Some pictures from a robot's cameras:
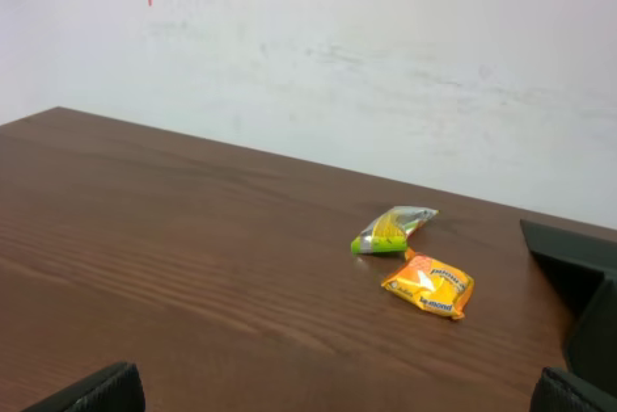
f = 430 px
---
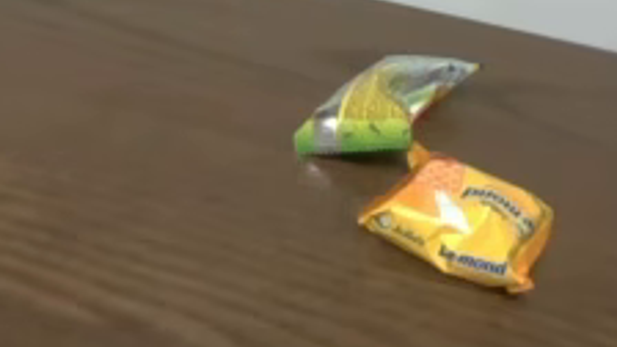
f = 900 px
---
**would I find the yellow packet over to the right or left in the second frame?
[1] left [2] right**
2

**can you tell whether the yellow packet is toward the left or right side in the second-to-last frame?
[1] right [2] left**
1

